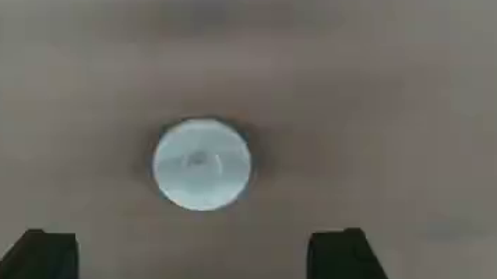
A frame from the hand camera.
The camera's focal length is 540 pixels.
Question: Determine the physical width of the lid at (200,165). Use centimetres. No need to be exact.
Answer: 6 cm.

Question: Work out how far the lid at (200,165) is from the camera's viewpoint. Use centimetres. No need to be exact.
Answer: 34 cm.

